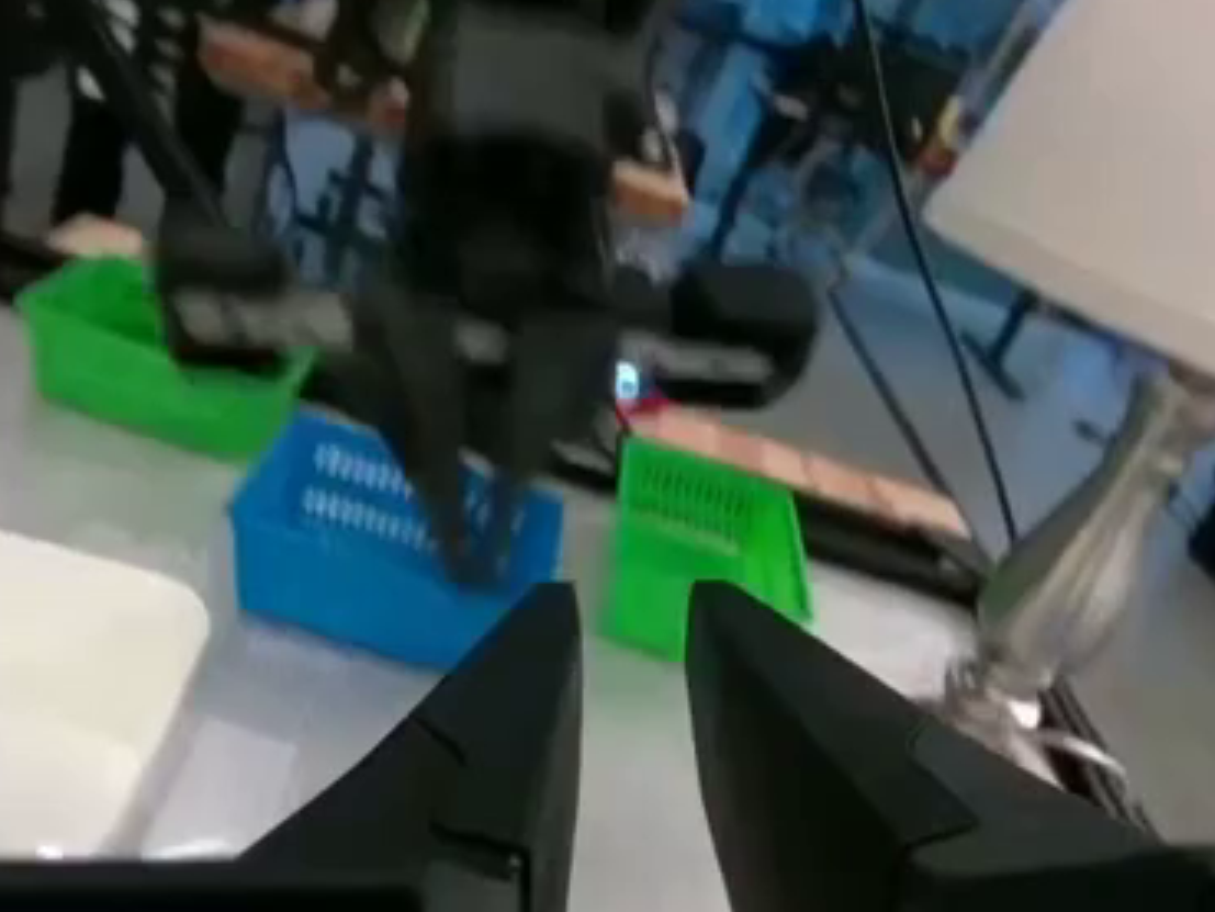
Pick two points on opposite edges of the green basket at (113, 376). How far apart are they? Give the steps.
True size ≈ 15.8 cm
Opposite edges: (21, 294), (280, 424)
Apparent size = sqrt((280 - 21)^2 + (424 - 294)^2) = 290 px
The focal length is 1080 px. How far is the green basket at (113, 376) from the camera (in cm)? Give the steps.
Distance from the camera = focal length * true size / apparent size = 1080 * 15.8 / 290 = 58.8 cm
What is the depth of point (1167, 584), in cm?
336.2
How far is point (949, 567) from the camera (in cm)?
78.9
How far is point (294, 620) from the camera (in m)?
0.510
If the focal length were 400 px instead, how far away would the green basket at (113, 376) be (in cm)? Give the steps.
Distance from the camera = focal length * true size / apparent size = 400 * 15.8 / 290 = 21.8 cm
